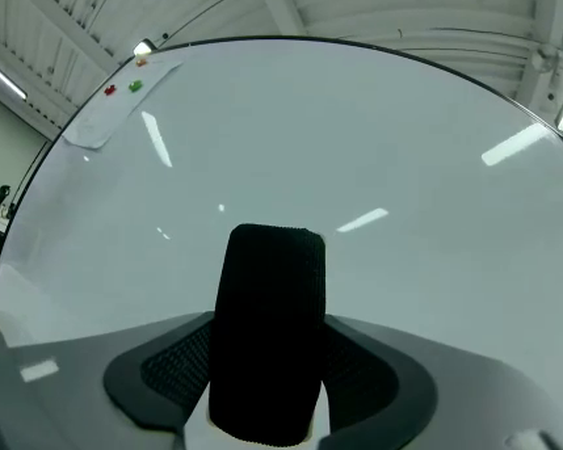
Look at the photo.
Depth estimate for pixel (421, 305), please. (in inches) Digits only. 4.6
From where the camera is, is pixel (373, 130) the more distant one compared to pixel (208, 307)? Yes
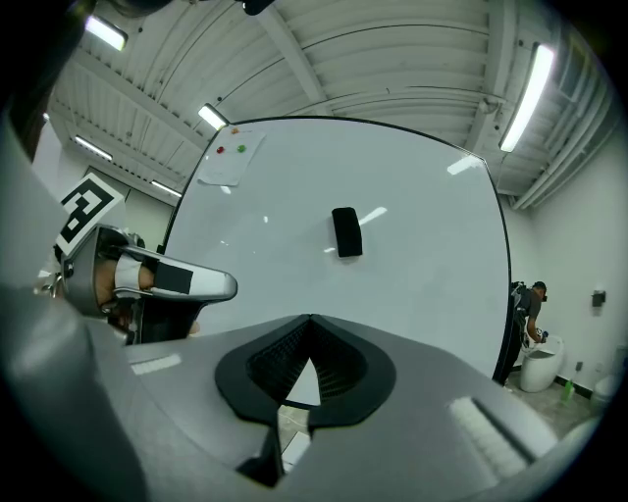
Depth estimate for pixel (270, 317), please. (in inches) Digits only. 11.6
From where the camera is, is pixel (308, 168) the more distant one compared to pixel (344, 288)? Yes
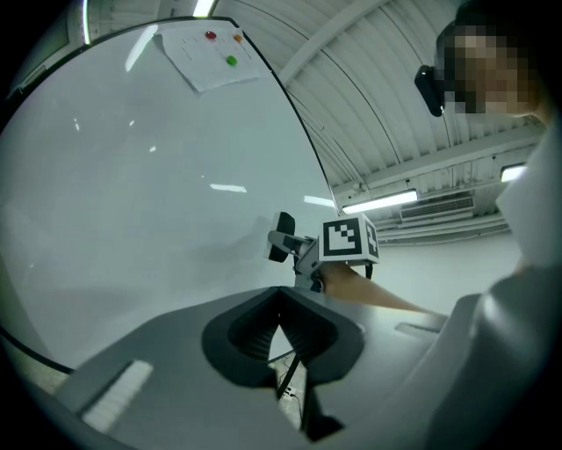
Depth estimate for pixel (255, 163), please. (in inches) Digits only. 11.1
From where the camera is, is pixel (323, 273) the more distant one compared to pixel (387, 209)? No
